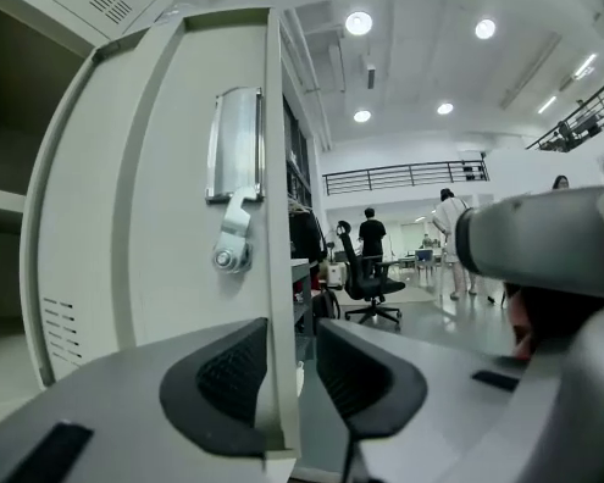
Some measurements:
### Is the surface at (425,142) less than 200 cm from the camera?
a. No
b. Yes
a.

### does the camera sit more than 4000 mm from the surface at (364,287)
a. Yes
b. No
b.

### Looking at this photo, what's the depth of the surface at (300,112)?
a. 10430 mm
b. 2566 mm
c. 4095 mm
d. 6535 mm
c.

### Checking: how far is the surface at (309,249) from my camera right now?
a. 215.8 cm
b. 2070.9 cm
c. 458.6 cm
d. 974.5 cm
a.

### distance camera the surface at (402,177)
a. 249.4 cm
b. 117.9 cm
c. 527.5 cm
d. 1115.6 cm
c.

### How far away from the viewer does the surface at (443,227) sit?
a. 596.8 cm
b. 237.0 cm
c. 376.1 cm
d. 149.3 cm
b.

